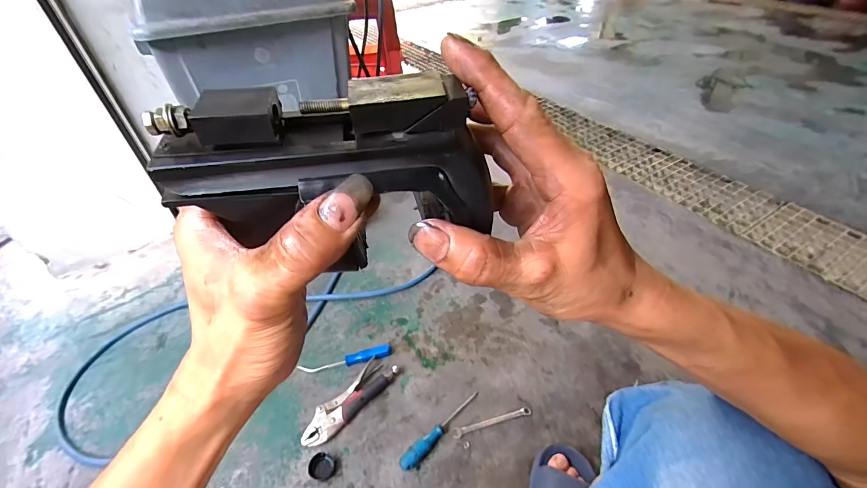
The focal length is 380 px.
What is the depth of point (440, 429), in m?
0.706
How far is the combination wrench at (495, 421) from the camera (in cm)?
73.3
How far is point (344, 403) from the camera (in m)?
0.755
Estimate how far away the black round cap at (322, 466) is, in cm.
68.4
